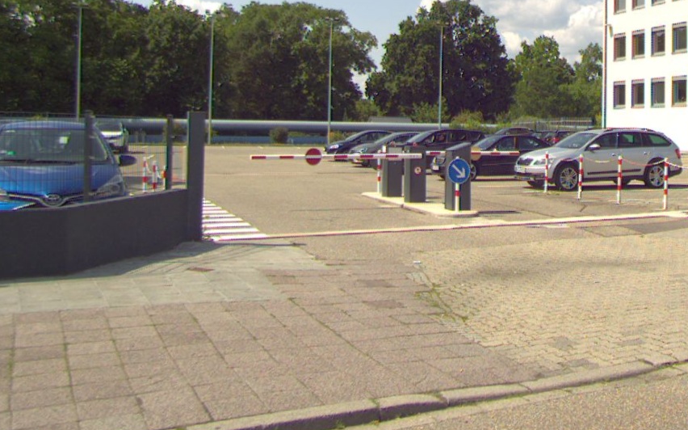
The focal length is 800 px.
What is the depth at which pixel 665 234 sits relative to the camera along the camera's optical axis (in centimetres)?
1121

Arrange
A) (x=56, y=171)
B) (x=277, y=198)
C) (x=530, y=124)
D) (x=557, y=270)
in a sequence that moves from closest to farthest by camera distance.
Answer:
(x=557, y=270)
(x=56, y=171)
(x=277, y=198)
(x=530, y=124)

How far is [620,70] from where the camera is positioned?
160ft

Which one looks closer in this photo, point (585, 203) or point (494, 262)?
point (494, 262)

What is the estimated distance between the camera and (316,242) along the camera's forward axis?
10.8 meters

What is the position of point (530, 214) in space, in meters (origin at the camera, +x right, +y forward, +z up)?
(3.21, 13.42, -0.02)

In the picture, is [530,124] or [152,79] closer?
[530,124]

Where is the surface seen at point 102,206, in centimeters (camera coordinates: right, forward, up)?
(-240, 866, 11)

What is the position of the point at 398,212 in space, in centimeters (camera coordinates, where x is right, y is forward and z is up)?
(98, 1398, 4)

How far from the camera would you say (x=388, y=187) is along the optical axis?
55.6 ft

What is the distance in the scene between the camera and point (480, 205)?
14018mm

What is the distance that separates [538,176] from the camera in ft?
63.1

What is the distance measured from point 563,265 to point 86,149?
17.7ft

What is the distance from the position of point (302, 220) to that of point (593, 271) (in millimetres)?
5520

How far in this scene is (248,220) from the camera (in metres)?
13.1

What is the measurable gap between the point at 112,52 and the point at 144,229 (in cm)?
7087

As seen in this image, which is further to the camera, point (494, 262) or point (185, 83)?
point (185, 83)

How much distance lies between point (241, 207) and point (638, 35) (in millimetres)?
43871

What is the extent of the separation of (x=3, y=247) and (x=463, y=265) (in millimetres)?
4638

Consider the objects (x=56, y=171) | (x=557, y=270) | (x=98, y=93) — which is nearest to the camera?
(x=557, y=270)

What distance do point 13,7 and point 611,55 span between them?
49.1 m

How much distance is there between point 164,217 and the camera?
33.0 ft

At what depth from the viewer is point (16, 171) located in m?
9.73
